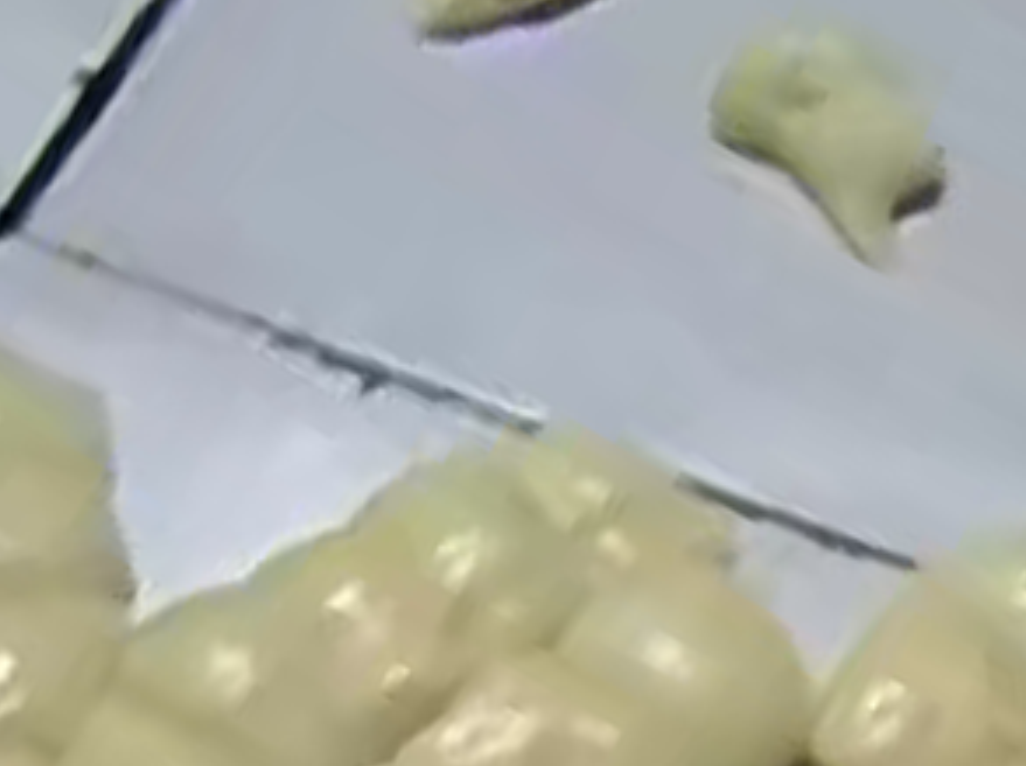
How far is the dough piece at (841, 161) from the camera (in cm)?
58.0
